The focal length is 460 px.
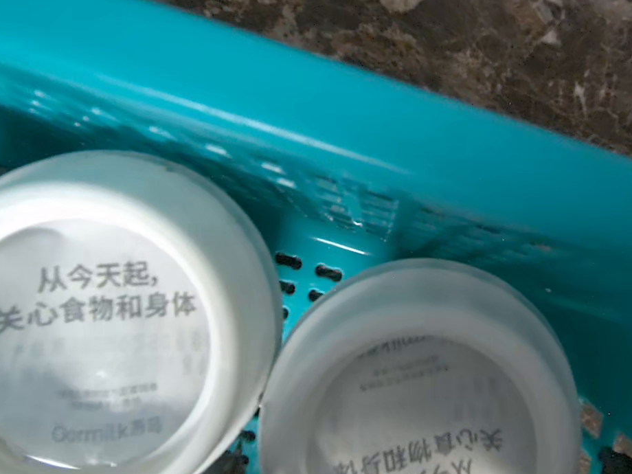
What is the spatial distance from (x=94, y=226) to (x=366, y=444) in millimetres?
65

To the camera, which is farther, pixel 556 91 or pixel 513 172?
pixel 556 91

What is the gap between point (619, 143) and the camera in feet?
0.495

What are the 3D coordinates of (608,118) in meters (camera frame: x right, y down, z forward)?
(0.108, -0.041, 0.151)

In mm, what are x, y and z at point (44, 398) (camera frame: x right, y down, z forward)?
(-51, 29, 106)

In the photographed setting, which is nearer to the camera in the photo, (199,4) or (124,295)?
(124,295)

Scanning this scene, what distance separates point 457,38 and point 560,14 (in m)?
0.039

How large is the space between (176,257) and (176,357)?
0.019 meters

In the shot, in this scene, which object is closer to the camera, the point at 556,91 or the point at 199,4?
the point at 556,91

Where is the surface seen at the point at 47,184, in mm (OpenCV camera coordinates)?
(-48, -10, 99)

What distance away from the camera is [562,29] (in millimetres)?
150

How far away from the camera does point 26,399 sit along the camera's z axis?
0.350 ft

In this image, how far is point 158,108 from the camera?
7.7 centimetres

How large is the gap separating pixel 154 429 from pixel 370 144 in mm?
70

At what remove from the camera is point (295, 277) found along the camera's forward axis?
166mm

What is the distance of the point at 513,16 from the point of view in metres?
0.153

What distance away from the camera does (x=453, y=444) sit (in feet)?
0.287

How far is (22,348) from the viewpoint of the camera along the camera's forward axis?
0.106 metres

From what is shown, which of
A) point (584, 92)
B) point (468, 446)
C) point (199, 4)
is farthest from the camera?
point (199, 4)

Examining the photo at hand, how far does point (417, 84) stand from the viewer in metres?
0.162

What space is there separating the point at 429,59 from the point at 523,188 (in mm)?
110

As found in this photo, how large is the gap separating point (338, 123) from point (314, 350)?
43 mm

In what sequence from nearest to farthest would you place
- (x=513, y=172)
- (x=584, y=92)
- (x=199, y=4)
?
(x=513, y=172) < (x=584, y=92) < (x=199, y=4)
